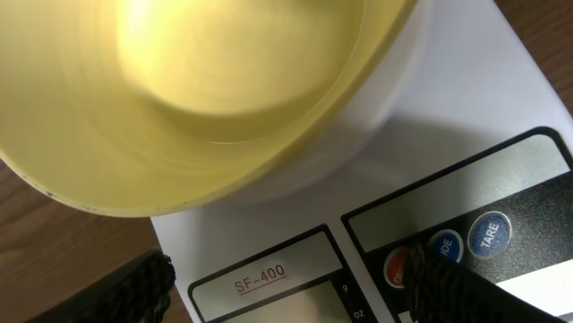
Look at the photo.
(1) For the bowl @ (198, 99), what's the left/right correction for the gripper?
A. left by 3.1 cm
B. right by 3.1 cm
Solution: A. left by 3.1 cm
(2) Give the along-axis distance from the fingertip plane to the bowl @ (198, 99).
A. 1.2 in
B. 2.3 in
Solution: A. 1.2 in
